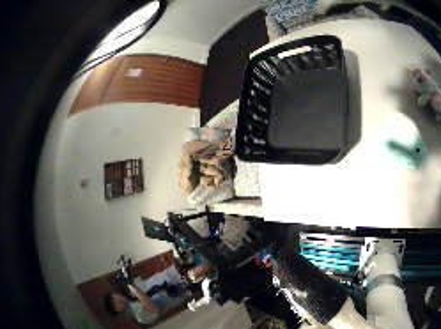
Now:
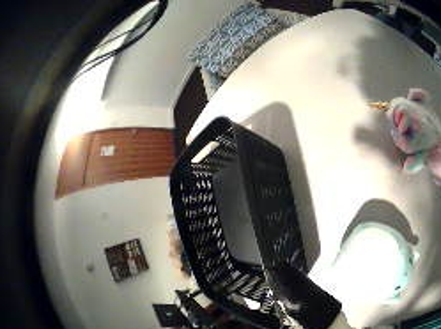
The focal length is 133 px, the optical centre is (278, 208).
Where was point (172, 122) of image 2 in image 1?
[205, 59]
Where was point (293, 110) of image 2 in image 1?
[358, 58]
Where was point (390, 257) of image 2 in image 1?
[411, 126]
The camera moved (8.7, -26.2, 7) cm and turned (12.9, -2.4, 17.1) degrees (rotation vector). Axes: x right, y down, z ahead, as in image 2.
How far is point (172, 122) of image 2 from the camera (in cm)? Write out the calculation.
Match in image 1: (205, 59)
Lens distortion: too large to triangulate
Depth by eye ≈ 229.5 cm
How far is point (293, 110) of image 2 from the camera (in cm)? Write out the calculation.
Match in image 1: (358, 58)
Lens distortion: too large to triangulate
Depth by eye ≈ 22.7 cm
